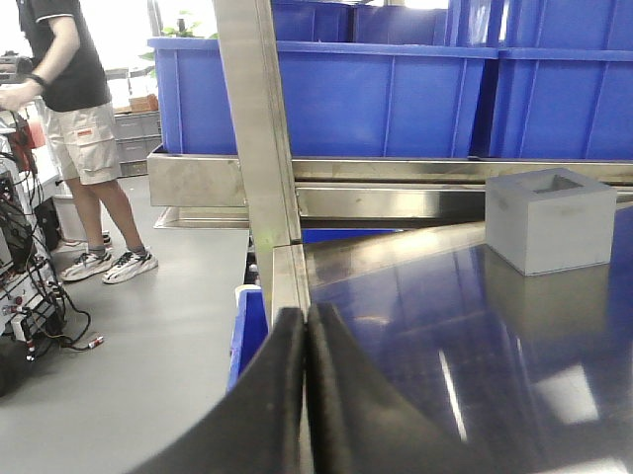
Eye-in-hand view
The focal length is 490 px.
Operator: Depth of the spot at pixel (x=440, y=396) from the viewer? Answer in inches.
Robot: About 13.5 in
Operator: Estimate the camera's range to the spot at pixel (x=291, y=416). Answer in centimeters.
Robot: About 7.4 cm
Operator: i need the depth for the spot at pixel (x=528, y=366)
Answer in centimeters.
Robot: About 36.5 cm
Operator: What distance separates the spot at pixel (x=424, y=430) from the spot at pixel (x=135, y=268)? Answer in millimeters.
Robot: About 2604 mm
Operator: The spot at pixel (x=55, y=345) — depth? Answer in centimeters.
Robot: About 190.4 cm
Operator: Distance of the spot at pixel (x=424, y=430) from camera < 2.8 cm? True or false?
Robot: False
